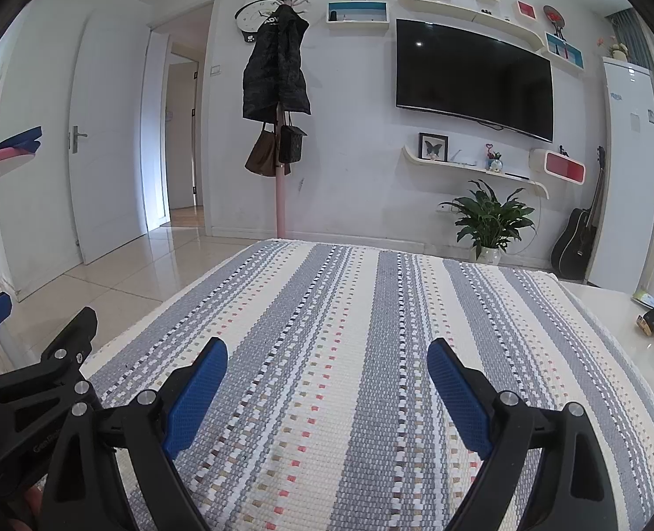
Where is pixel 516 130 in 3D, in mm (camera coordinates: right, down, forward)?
(1167, -844, 1206)

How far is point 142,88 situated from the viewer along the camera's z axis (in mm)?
1598

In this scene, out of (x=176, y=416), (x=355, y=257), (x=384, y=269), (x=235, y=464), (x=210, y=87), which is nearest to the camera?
(x=176, y=416)

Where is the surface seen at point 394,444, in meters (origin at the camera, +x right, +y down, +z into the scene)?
(0.049, 0.128, 0.159)

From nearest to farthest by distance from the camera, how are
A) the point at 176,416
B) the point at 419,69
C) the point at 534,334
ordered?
1. the point at 176,416
2. the point at 534,334
3. the point at 419,69

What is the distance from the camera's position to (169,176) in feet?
9.668

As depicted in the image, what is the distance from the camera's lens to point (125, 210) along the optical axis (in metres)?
1.772

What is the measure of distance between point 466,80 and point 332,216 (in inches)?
49.13

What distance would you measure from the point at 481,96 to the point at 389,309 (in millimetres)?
1603

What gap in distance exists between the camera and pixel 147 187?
2.021m

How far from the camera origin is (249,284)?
38.2 centimetres

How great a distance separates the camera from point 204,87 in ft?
4.968

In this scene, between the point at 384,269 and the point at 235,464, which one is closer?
the point at 235,464

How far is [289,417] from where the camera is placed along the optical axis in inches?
7.14

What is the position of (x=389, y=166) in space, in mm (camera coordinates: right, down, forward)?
(379, -603, 1535)

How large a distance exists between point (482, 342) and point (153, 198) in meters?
2.740

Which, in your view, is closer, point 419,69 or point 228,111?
point 419,69

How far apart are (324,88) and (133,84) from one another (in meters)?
1.714

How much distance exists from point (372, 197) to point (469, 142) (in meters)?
0.727

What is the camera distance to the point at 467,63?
1112 mm

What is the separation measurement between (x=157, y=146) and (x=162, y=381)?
2714 mm

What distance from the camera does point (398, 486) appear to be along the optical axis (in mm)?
126

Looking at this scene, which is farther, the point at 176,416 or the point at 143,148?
the point at 143,148
